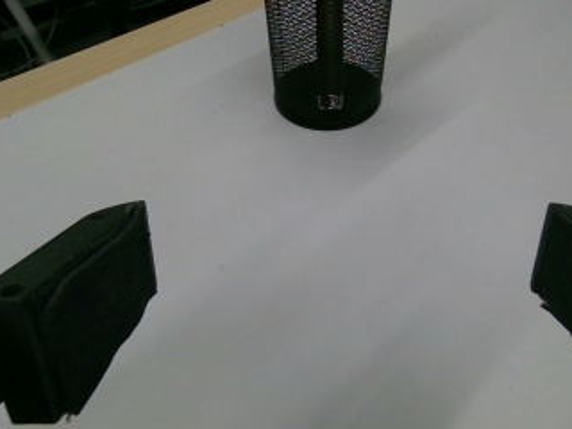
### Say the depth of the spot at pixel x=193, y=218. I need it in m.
It's roughly 0.235 m from the lens.

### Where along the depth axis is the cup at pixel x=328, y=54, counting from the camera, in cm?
Maybe 23.2 cm.

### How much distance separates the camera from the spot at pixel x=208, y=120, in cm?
The camera is 29.3 cm from the spot at pixel x=208, y=120.

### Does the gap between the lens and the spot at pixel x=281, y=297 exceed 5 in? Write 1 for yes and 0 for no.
1

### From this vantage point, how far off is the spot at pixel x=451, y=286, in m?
Depth: 0.194 m.

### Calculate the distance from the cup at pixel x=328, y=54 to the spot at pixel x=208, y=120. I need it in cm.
That's roughly 10.6 cm.

